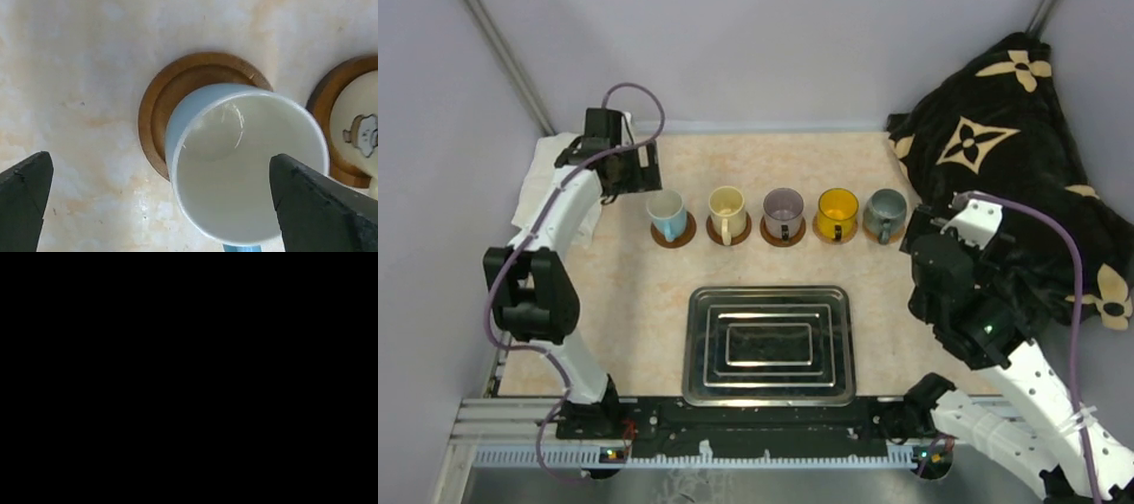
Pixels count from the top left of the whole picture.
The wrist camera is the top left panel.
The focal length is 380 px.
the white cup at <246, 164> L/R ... right
